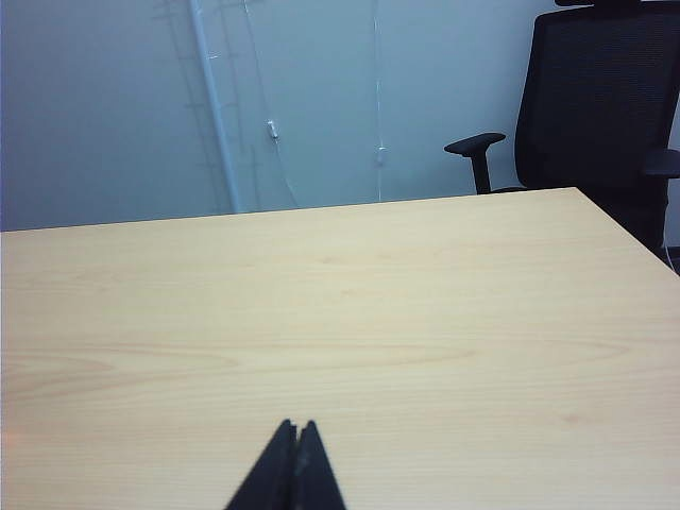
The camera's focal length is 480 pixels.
**how far is the spot at x=17, y=403 from the spot at x=405, y=20 in real life
Give it in cm. Roughly is fine.**
approx 164 cm

**how far is the spot at x=440, y=363 from the spot at x=390, y=441 in real life
Give it in cm. Roughly is fine.**
approx 9 cm

**how far is the spot at x=236, y=298 from the spot at x=52, y=108 in real life
Give it in cm. Roughly is fine.**
approx 177 cm

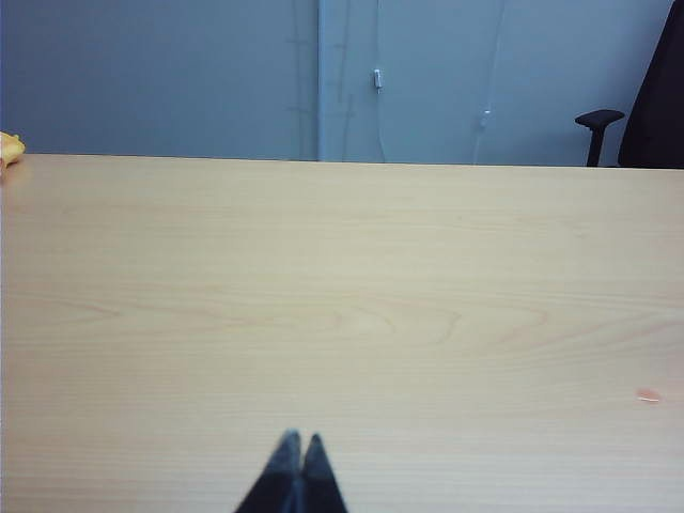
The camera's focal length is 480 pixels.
**how far is the spot at x=185, y=169 from the spot at x=570, y=130 in real life
Give it in cm. Roughly is fine.**
approx 163 cm

**how far is the spot at x=453, y=174 from the spot at x=226, y=454 in real life
Give it in cm. Roughly is fine.**
approx 52 cm

**how far is the spot at x=647, y=150 from the spot at x=254, y=270 in real life
Give it in cm. Roughly is fine.**
approx 171 cm

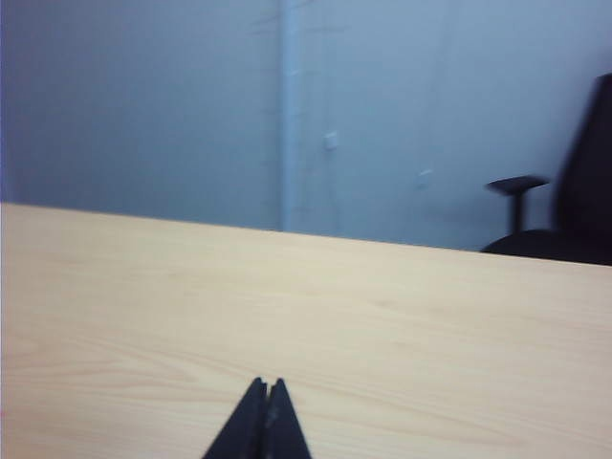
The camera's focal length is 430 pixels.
**how far is the spot at x=534, y=37 from the spot at x=14, y=215 in real life
Give it in cm. Roughly is fine.**
approx 167 cm

**how far is the spot at x=297, y=114 from the spot at x=187, y=382 in real life
Give it in cm. Roughly is fine.**
approx 159 cm

**how far is the spot at x=517, y=49 from the spot at x=108, y=259 in real life
Give it in cm. Roughly is fine.**
approx 156 cm

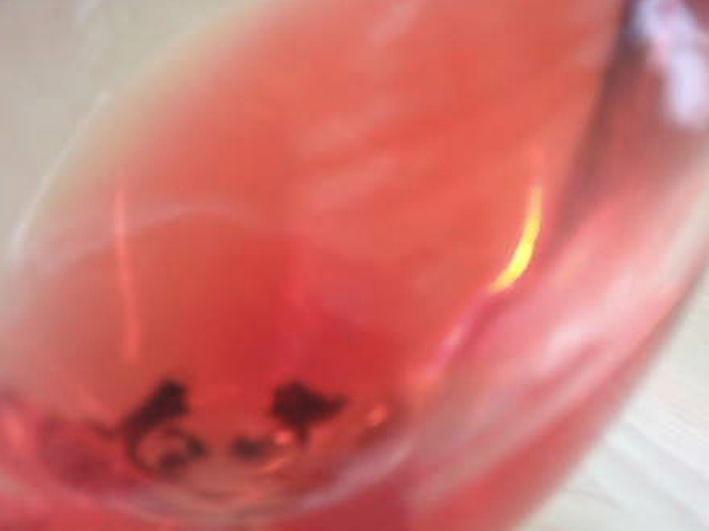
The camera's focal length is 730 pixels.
**how far is the spot at x=683, y=326 from the spot at x=620, y=504 in real life
Give it in cm. Roughly is fine.**
approx 8 cm

**how far is the spot at x=700, y=405 from the spot at x=572, y=517 in real life
Give it in cm. Roughly is fine.**
approx 6 cm

